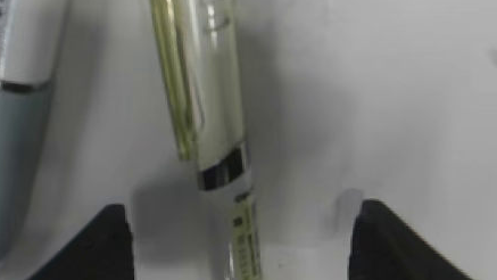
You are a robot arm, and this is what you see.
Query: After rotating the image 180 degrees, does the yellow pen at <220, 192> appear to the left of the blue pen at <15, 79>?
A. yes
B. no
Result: A.
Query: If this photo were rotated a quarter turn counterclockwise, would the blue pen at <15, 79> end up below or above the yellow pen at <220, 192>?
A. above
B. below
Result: B.
